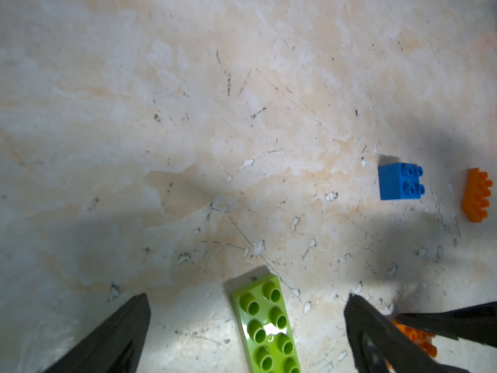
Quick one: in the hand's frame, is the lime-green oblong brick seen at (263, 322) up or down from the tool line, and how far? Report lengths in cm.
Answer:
4.2 down
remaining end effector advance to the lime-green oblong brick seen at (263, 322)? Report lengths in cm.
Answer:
1.9
